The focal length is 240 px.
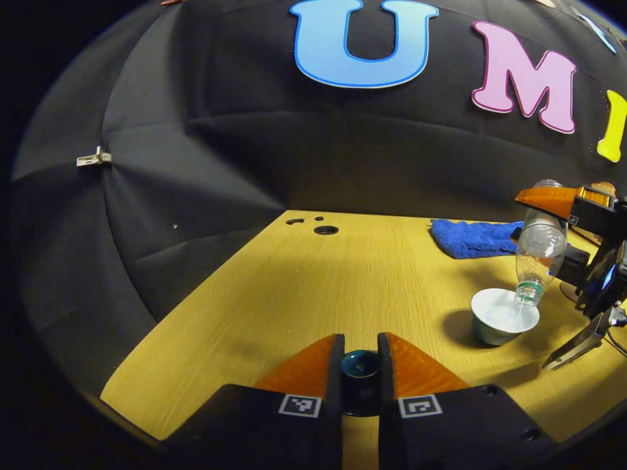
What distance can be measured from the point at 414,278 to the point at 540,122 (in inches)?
21.51

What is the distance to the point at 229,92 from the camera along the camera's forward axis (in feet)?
1.46

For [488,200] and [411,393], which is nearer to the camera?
[411,393]

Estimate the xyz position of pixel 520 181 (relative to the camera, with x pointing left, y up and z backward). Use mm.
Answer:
(-516, 155, -420)

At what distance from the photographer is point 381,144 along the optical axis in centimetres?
46.7

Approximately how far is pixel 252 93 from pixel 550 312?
28.34 inches

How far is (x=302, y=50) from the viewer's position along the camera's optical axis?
0.36 meters

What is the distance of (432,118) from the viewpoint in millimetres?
402

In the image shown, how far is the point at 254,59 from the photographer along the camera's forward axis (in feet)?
1.27

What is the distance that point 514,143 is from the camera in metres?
0.37

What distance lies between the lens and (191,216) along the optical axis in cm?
57.4

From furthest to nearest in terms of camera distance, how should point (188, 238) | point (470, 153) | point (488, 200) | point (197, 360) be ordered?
point (188, 238)
point (488, 200)
point (470, 153)
point (197, 360)

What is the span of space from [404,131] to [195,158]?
1.653ft

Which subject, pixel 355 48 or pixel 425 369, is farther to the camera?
pixel 355 48

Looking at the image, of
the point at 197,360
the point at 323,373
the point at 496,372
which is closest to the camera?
the point at 323,373

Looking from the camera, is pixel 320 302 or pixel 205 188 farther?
pixel 205 188

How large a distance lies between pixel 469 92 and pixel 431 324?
51.7 centimetres

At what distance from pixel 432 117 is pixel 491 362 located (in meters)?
0.51

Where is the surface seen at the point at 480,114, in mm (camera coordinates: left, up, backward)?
(-350, 304, -361)

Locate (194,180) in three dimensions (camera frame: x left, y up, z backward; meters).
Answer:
(0.310, 0.152, -0.546)

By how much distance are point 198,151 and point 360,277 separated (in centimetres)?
51.3

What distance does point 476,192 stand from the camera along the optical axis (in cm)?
47.5

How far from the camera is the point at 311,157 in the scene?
20.44 inches
